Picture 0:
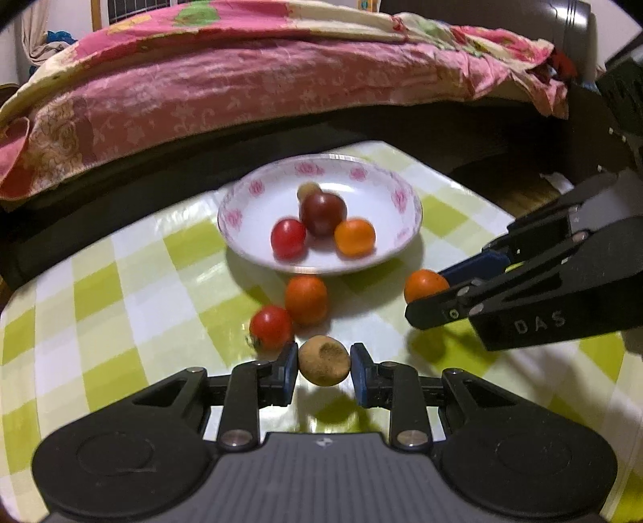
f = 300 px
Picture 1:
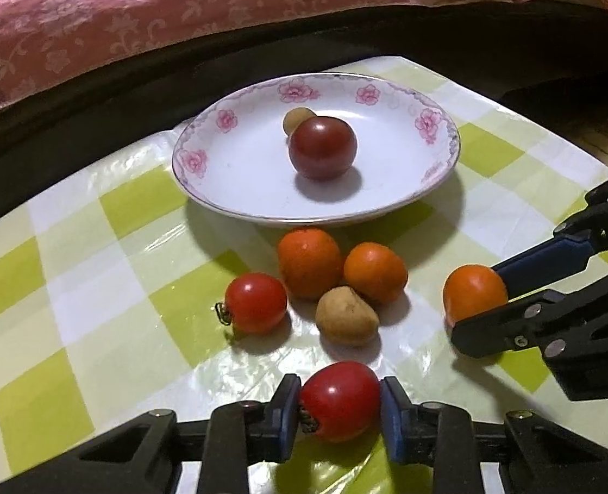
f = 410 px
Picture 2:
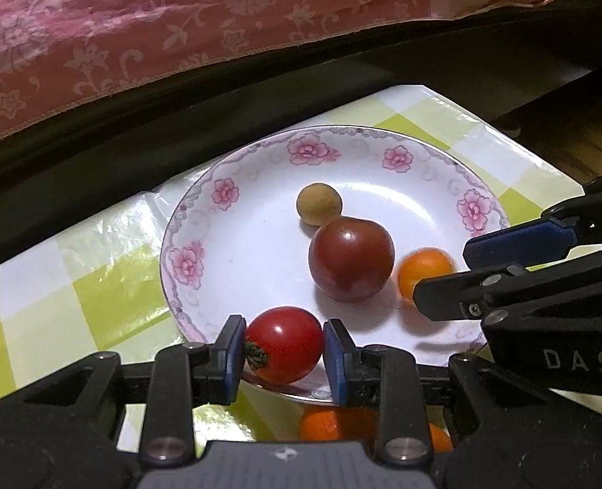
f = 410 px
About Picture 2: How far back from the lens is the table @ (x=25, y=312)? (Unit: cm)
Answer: 20.8
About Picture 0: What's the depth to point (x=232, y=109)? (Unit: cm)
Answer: 29.8
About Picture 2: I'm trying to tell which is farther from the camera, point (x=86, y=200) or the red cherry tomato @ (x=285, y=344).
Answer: point (x=86, y=200)
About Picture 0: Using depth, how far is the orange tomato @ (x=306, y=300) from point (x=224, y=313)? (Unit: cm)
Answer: 6.9
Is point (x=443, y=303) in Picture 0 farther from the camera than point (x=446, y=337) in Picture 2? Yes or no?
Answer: no
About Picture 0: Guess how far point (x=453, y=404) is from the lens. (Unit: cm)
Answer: 8.1
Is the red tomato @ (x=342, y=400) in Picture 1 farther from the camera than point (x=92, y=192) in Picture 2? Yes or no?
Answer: no
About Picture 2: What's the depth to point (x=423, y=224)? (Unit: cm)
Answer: 23.7
